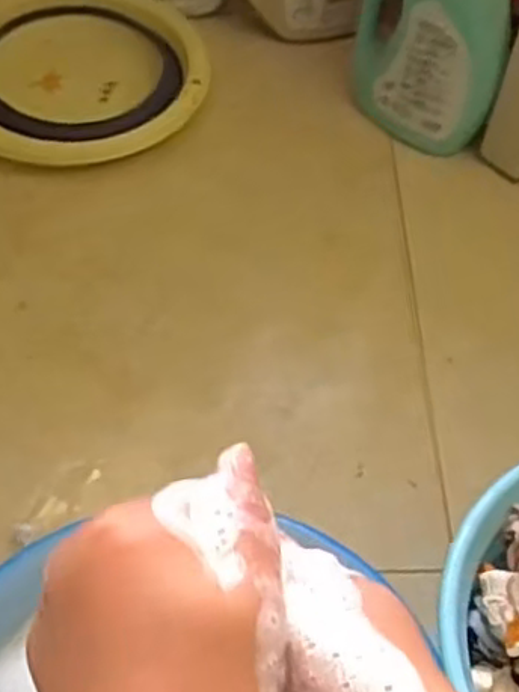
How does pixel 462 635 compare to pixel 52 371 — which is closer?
pixel 462 635

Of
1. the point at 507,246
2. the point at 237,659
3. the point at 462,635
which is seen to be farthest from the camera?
the point at 507,246

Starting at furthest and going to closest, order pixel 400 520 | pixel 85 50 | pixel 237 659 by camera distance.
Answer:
pixel 85 50 > pixel 400 520 > pixel 237 659

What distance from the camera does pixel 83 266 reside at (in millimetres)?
951

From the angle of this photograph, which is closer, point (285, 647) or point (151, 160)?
point (285, 647)

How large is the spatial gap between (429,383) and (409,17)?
404 mm

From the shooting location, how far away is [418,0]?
1.01 m

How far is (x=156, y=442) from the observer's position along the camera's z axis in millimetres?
849

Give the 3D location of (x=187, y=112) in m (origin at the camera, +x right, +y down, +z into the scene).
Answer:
(-0.080, -0.261, 1.090)

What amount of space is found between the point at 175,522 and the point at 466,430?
666mm

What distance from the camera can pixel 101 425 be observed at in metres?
0.85

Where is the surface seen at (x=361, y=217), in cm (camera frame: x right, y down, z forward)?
(11.3, -13.9, 103.4)

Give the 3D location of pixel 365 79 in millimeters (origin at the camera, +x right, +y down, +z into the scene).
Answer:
(127, -310, 1127)

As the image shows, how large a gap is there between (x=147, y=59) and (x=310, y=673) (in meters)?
1.00

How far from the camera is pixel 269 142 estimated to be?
108.8 cm

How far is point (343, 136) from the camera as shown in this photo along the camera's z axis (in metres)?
1.11

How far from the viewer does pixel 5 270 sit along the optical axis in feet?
3.13

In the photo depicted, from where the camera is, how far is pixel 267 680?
0.802ft

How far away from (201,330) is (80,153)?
288mm

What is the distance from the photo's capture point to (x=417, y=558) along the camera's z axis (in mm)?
765

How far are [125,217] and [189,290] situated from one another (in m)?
0.13

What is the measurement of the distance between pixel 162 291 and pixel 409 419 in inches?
10.85

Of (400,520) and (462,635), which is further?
(400,520)
